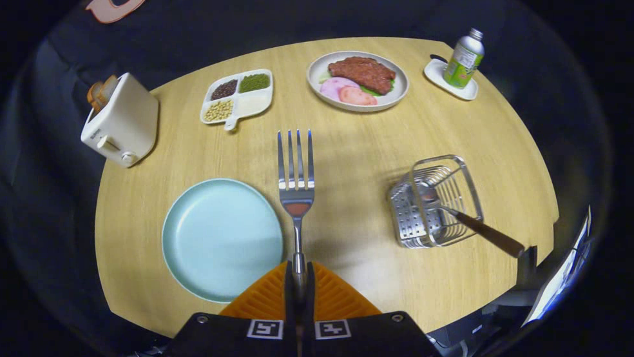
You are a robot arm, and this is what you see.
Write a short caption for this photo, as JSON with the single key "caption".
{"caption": "A gripper holds a fork over a wooden table set with food and tableware"}
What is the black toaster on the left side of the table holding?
The toaster is white; it's holding bread.
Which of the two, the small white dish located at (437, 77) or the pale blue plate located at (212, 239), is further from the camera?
small white dish
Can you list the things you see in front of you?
I see a fork in the gripper, a light blue plate, a toaster with bread, a divided dish of beans or grains, a plate of food, a bottle on a small white dish, and a metal basket with utensils, all on a wooden table.
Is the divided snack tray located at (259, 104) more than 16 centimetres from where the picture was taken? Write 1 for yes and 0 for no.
1
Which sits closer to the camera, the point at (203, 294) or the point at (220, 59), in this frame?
point at (203, 294)
